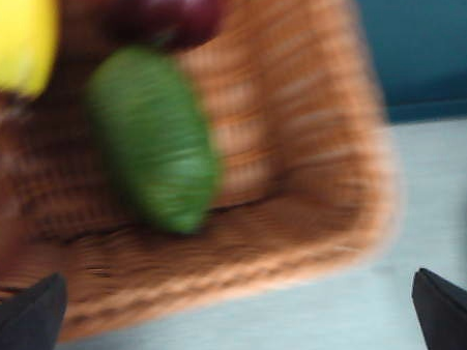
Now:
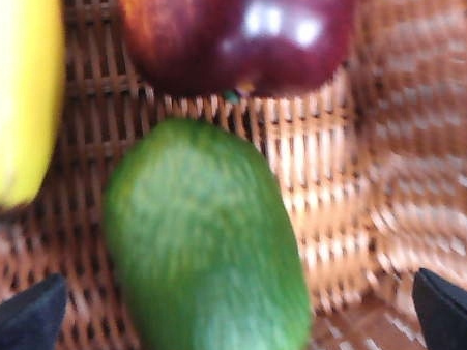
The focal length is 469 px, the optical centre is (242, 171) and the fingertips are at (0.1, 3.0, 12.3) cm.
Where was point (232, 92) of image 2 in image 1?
[155, 37]
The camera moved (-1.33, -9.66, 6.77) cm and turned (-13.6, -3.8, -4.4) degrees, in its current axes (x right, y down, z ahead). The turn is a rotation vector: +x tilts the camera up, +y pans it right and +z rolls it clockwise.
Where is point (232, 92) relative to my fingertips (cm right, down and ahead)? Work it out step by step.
In image 1: (155, 37)
Lens distortion: small
Corrected for the turn = (155, 37) rotated by (13.6, 3.8, 4.4) degrees = (196, -99)
Disparity in y = -99 − 92 = -191 px
Pixels from centre = -99 − 171 = -270 px
Depth = (focal length × move down − pixels from centre × move ahead) ÷ disparity = (469 × (-9.66) − (-270) × 6.77) ÷ (-191) = (-4530.54 − (-1827.9)) ÷ (-191) = -2702.64 ÷ (-191) = 14.1 cm
Right of the camera = (x − centre x) × depth ÷ focal length = (232 − 242) × 14.1 ÷ 469 = -0.3 cm
Down from the camera = (y − centre y) × depth ÷ focal length = (92 − 171) × 14.1 ÷ 469 = -2.4 cm
From the fingertips = (right, down, depth) − fingertips = (-0.3, -2.4, 14.1) − (0.1, 3.0, 12.3) = (-0.4, -5.4, 1.8) cm
If I closed now, would that point be between the fingertips? no
